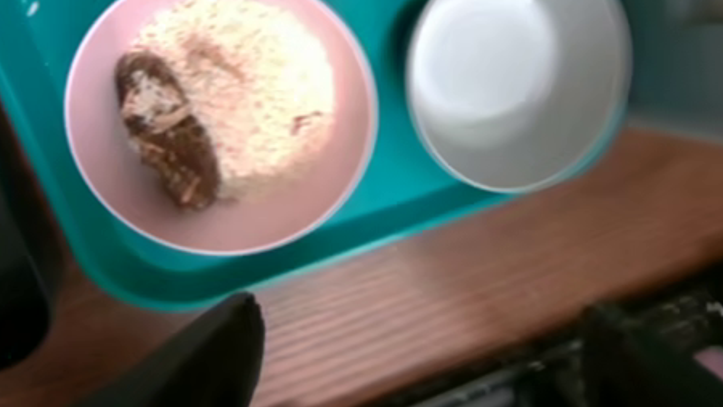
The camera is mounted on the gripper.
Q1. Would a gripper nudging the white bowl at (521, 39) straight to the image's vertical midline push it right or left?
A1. Left.

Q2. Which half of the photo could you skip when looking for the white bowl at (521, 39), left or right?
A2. Left.

